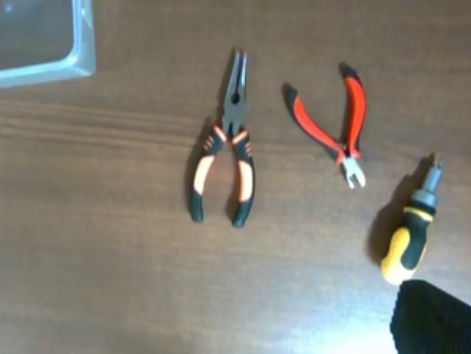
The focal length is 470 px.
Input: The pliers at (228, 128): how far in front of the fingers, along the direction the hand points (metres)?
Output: 0.336 m.
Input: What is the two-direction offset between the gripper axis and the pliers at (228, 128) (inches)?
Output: Right: 2.1 in / down: 4.4 in.
